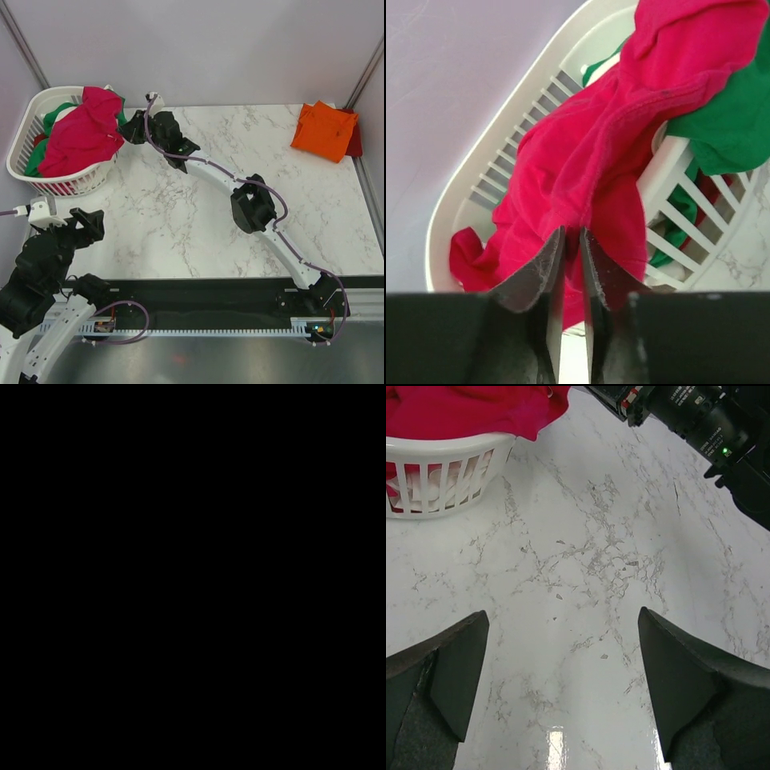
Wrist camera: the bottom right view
Q: Quick one: the spot at pixel (552, 485) nearer the lens than the pink cloth at (432, 411)? Reply YES or NO.
A: NO
Q: Depth to the spot at pixel (493, 607), please. Measure in m.
A: 0.405 metres
Q: If I'm looking through this camera, how far away is the spot at pixel (512, 668) (m)?
A: 0.383 metres
